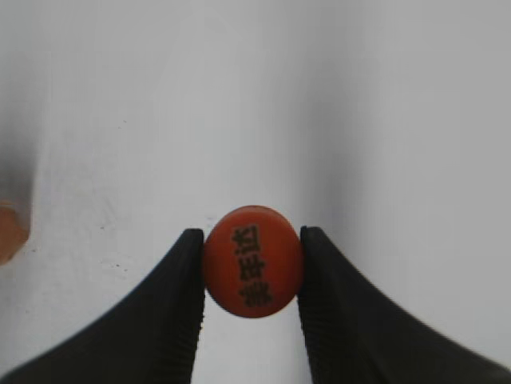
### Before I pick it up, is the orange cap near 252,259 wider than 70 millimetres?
no

